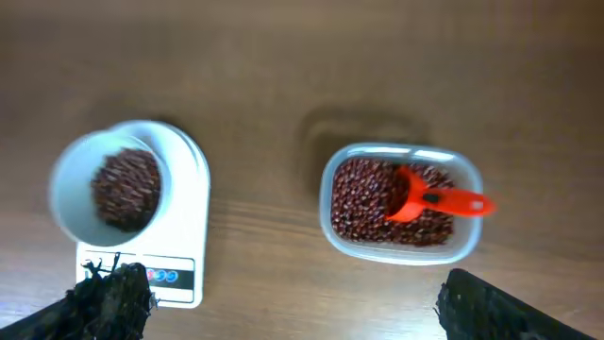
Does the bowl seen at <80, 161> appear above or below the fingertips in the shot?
above
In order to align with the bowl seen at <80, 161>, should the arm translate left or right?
left
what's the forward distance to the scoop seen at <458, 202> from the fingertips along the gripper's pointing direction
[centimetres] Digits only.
15.3
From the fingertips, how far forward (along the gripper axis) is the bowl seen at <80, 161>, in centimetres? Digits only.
23.1
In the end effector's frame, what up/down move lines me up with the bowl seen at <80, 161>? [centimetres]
5.9 down
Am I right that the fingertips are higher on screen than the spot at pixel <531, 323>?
yes
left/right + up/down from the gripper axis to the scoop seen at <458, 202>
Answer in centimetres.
13.4 to the right, 6.2 down
